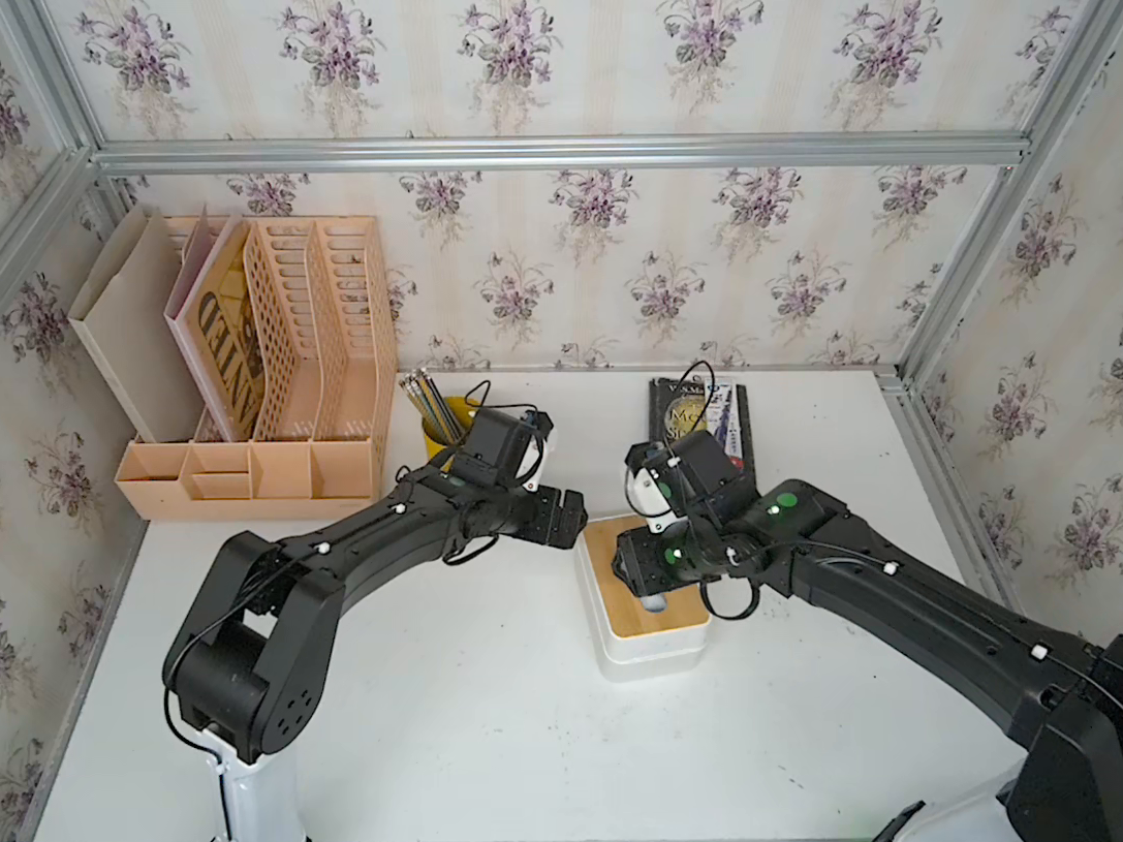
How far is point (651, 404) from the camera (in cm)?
116.6
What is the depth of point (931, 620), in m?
0.491
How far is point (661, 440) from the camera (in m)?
1.124
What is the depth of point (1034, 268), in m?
0.999
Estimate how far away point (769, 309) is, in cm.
119.8
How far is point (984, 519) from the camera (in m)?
1.104
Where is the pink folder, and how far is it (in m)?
(208, 237), 1.037 m
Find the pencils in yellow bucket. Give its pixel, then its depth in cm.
(429, 403), 98.8 cm
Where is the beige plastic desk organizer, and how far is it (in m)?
(292, 318), 1.170 m
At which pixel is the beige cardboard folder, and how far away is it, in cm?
(121, 300), 88.8 cm
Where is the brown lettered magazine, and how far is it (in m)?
(221, 306), 0.954 m
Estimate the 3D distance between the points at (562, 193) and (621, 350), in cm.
29.4
